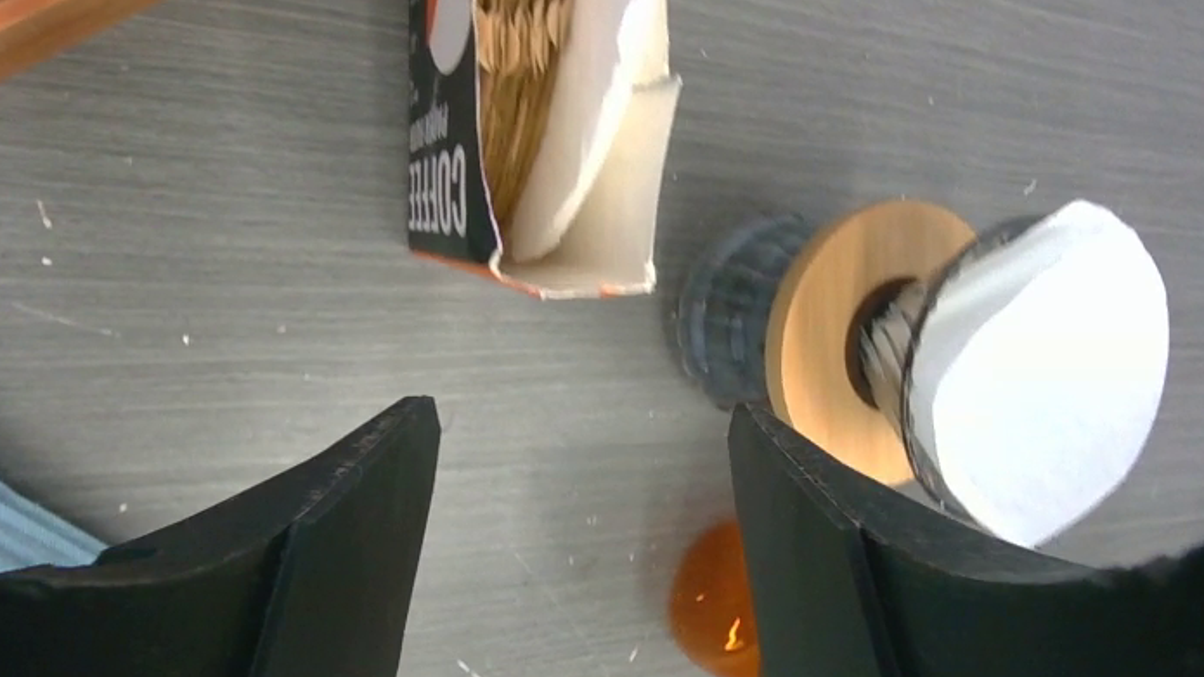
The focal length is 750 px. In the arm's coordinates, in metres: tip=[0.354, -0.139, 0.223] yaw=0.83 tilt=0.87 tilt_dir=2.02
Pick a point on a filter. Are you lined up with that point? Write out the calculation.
Filter: at (1043, 366)
Going straight down, the gripper lands at: (402, 333)
Gap right in the image ≈ 0.167 m
Gap up in the image ≈ -0.002 m
Image right, in the arm's axes = (cos(yaw), sin(yaw)) = (cos(0.83), sin(0.83)) = (0.675, 0.738)
Image up, in the arm's axes = (-sin(yaw), cos(yaw)) = (-0.738, 0.675)
Move = gap right × image right + gap up × image up = 0.167 × (0.675, 0.738) + (-0.002) × (-0.738, 0.675) = (0.114, 0.122) m
Target = tip + move = (0.354, -0.139) + (0.114, 0.122) = (0.468, -0.017) m
Distance to move = √(0.114² + 0.122²) = 0.167 m
Lined up (within 0.02 m)? 0.167 ≥ 0.02, so no
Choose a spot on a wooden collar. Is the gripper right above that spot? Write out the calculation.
Wooden collar: at (835, 333)
Going straight down, the gripper lands at: (402, 333)
Gap right in the image ≈ 0.150 m
Gap up in the image ≈ 0.003 m
Image right, in the arm's axes = (cos(yaw), sin(yaw)) = (cos(0.83), sin(0.83)) = (0.675, 0.738)
Image up, in the arm's axes = (-sin(yaw), cos(yaw)) = (-0.738, 0.675)
Move = gap right × image right + gap up × image up = 0.150 × (0.675, 0.738) + 0.003 × (-0.738, 0.675) = (0.099, 0.113) m
Target = tip + move = (0.354, -0.139) + (0.099, 0.113) = (0.453, -0.026) m
Distance to move = √(0.099² + 0.113²) = 0.150 m
Lined up (within 0.02 m)? 0.150 ≥ 0.02, so no
